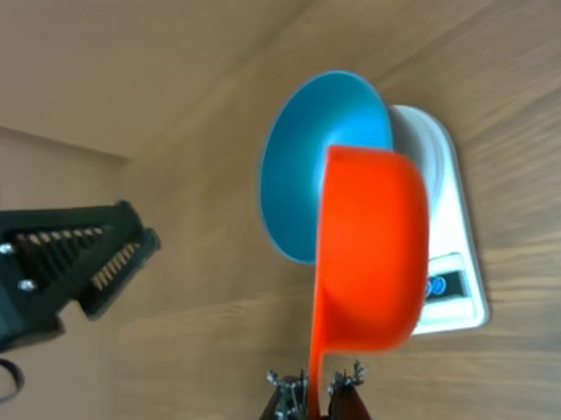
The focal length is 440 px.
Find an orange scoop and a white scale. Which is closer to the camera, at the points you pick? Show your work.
Orange scoop: at (372, 237), depth: about 9.0 cm
White scale: at (456, 302), depth: about 36.4 cm
Comparison: 9.0 < 36.4
Answer: orange scoop
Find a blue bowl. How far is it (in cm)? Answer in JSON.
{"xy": [333, 113], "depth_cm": 41.7}
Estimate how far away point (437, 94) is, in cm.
41.6
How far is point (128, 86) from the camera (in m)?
0.729
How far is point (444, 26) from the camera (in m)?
0.419
